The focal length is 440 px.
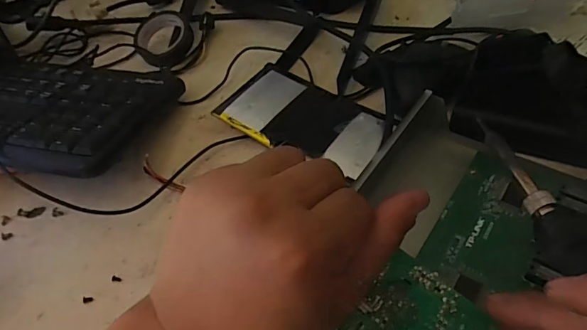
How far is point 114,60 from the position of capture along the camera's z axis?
0.460m

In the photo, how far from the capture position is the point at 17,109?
0.357 meters

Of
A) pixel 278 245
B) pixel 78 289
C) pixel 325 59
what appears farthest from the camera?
pixel 325 59

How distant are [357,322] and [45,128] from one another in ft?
0.888

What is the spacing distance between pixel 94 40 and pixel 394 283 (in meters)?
0.441

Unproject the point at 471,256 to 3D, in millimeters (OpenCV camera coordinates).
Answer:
(115, 59, 286)

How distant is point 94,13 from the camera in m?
0.503

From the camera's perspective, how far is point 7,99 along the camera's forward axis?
1.214ft

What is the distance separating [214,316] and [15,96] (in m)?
0.316

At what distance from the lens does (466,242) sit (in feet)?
0.961

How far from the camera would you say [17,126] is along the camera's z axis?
337 millimetres

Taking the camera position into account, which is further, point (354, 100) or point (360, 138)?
point (354, 100)

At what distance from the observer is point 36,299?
0.295m

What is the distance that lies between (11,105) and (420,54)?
0.348 metres

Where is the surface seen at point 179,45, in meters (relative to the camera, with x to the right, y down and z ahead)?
(-0.118, -0.123, 0.457)

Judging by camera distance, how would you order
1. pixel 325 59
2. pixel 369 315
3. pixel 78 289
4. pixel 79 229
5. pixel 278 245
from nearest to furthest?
1. pixel 278 245
2. pixel 369 315
3. pixel 78 289
4. pixel 79 229
5. pixel 325 59

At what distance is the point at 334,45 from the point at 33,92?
0.286m

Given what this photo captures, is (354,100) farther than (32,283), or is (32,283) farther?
(354,100)

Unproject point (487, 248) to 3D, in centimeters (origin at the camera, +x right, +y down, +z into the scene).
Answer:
(12.6, 5.4, 28.8)

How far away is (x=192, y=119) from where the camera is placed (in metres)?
0.404

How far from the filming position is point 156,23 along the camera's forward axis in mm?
467

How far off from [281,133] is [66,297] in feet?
0.637

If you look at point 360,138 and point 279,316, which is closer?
point 279,316
